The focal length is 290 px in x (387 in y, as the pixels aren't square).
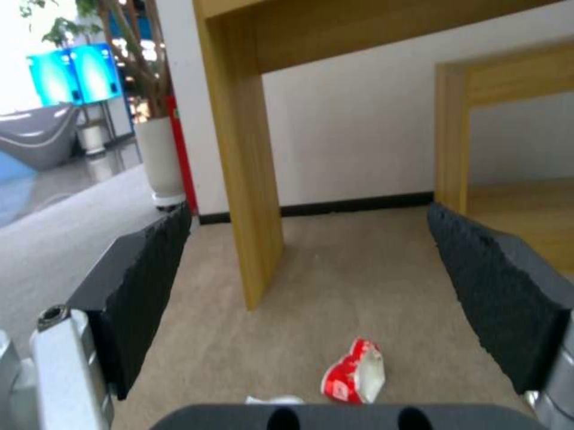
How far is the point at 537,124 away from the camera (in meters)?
1.100

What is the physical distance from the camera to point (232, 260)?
4.017 feet

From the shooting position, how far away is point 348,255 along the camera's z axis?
1083mm

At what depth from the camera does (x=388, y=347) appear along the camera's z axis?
2.333ft

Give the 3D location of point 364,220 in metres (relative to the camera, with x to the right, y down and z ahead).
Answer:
(0.346, 0.017, 1.290)

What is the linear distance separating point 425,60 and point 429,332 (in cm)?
85.9

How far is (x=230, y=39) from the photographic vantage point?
84.5 centimetres

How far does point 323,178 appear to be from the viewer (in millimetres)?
1399

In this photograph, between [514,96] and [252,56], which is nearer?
[514,96]

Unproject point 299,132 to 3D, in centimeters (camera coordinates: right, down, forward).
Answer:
(5.8, -30.2, 137.8)

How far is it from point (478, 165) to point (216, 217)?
128.1 centimetres

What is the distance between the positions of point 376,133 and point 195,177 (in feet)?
3.159

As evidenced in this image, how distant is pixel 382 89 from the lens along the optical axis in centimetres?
123.5

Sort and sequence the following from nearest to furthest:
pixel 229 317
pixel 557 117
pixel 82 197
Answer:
pixel 229 317
pixel 557 117
pixel 82 197

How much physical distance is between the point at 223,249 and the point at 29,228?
79.19 inches

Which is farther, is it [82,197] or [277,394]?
[82,197]

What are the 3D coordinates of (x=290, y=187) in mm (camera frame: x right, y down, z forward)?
(13, -106, 1458)

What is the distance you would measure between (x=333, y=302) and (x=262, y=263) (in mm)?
273

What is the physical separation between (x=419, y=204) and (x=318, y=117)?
21.62 inches

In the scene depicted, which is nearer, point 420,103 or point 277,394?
point 277,394

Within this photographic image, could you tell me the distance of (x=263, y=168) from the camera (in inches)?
42.12

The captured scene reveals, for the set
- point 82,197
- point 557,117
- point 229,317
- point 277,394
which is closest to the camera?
point 277,394

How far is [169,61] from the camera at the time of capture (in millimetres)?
1450
